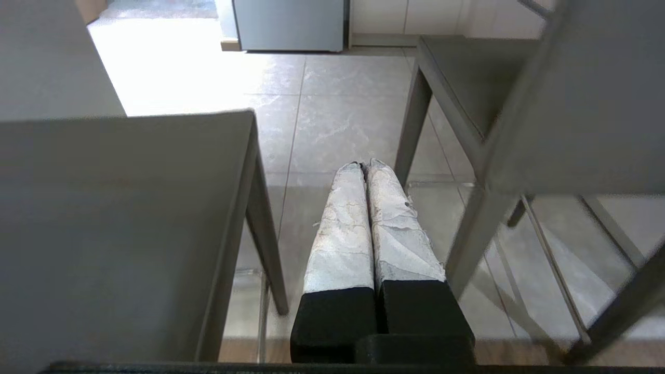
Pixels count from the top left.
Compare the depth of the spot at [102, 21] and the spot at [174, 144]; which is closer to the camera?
the spot at [174, 144]

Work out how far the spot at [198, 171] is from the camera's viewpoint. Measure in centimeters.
around 34.9 centimeters

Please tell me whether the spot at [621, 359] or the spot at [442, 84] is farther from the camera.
the spot at [621, 359]

